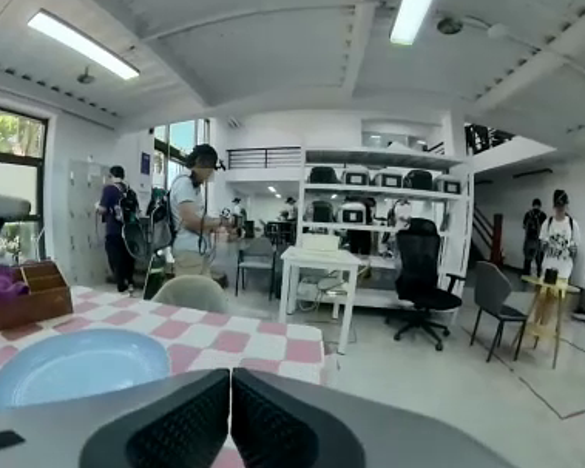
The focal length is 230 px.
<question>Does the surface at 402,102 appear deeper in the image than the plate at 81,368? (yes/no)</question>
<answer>yes</answer>
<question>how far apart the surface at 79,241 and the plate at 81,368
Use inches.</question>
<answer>129.3in</answer>
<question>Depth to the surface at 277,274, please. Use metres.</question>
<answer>3.229m</answer>
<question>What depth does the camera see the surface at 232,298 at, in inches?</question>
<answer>113.9in</answer>
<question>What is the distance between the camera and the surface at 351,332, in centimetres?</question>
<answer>221.2cm</answer>
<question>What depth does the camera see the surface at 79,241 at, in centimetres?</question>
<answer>232.1cm</answer>
